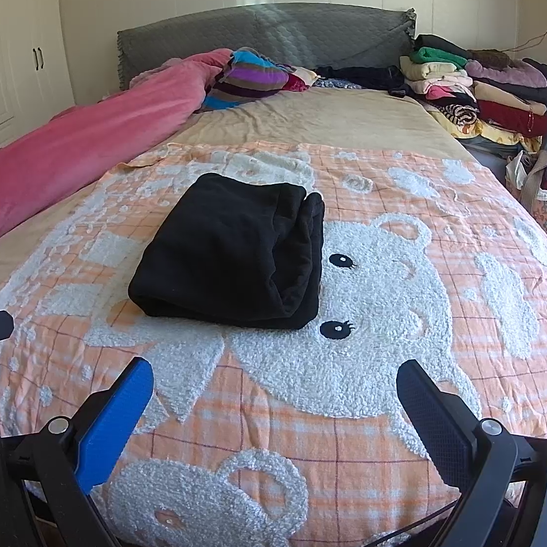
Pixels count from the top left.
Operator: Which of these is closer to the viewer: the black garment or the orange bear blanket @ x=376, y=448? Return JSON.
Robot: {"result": "orange bear blanket"}
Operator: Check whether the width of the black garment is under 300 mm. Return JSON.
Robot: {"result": true}
